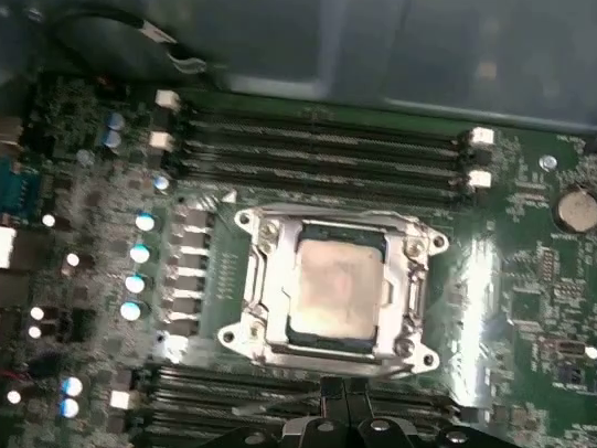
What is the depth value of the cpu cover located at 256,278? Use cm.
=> 20.4cm
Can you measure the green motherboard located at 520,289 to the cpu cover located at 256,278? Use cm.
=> 12.6cm
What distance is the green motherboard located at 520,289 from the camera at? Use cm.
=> 20.5cm
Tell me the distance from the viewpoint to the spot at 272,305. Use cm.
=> 20.1cm
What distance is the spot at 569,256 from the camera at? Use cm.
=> 20.7cm
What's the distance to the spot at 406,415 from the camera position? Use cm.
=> 19.3cm
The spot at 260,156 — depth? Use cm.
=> 21.4cm
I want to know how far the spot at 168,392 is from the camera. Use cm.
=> 20.0cm
